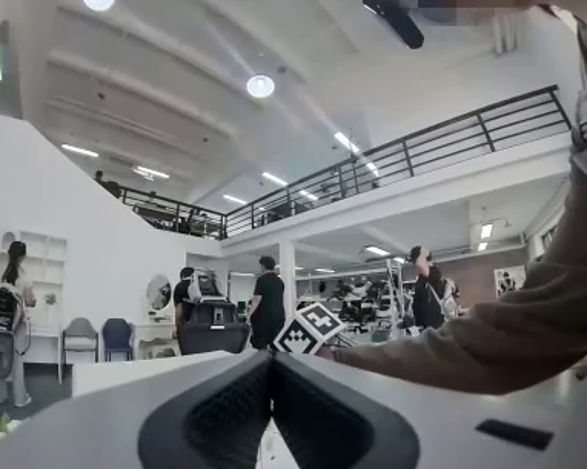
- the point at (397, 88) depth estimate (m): 4.51
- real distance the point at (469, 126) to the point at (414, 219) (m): 1.82
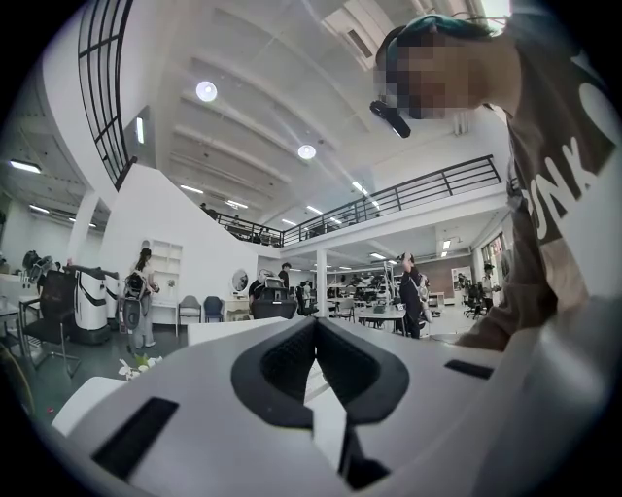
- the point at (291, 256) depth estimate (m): 5.94
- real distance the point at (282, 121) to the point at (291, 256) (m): 4.86
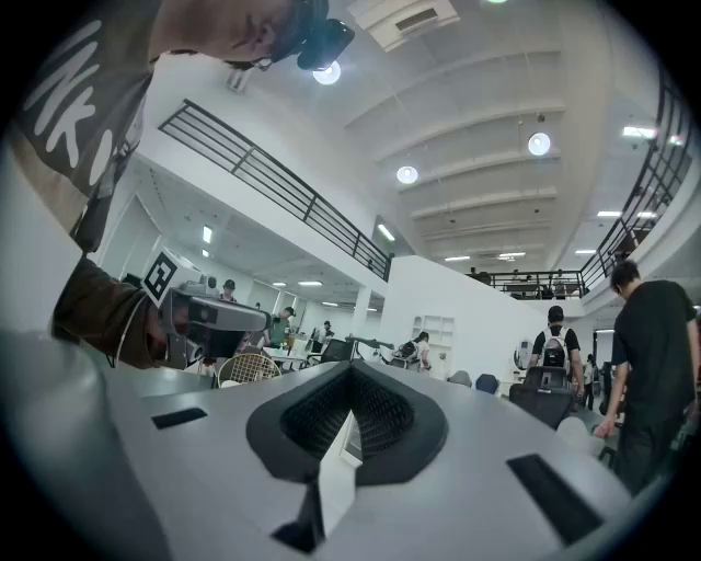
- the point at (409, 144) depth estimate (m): 3.52
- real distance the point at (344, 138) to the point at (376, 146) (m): 0.94
